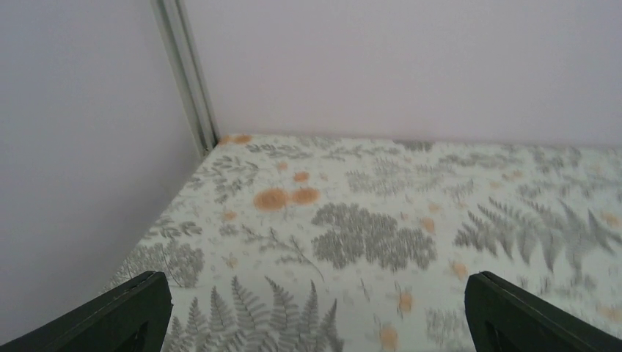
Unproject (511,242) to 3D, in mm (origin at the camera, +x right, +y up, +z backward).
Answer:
(193, -65, -304)

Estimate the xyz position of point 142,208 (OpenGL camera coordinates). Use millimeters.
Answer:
(-208, -41, -387)

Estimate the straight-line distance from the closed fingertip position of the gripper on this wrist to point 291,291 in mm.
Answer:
196

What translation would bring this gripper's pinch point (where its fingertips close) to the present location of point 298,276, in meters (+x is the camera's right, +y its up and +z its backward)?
(-0.014, -0.058, -0.195)

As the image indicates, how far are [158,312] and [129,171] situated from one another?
1.072ft

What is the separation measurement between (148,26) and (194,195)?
8.35 inches

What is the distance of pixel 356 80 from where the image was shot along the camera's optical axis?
0.43 m

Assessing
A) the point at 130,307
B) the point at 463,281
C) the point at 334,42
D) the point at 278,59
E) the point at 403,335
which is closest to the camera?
the point at 130,307

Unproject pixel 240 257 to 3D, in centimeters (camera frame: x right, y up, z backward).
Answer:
(-7.1, -8.1, -31.2)

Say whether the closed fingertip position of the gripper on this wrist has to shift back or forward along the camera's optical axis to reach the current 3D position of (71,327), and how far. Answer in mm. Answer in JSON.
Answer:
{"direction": "back", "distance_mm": 31}

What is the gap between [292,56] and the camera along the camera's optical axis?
1.399ft

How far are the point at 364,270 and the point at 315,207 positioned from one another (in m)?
0.10

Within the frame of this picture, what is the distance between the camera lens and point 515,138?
0.44 meters

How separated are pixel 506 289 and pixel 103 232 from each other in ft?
1.22

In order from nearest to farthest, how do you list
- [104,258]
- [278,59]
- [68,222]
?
[68,222] < [104,258] < [278,59]

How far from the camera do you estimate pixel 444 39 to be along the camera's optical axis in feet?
1.24

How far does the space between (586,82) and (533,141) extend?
9.0cm

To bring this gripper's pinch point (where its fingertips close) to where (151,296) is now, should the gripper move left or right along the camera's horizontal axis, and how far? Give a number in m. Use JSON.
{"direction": "left", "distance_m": 0.046}

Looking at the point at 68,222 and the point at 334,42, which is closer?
the point at 68,222

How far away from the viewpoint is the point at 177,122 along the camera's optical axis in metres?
0.45

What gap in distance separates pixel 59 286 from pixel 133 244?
0.09 m

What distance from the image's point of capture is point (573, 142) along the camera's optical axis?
0.43m

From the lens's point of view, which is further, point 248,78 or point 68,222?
point 248,78

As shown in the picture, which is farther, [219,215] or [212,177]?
[212,177]

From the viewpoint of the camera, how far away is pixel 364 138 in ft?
1.59

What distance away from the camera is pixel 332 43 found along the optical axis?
0.41 metres

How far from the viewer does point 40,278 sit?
27.1 centimetres
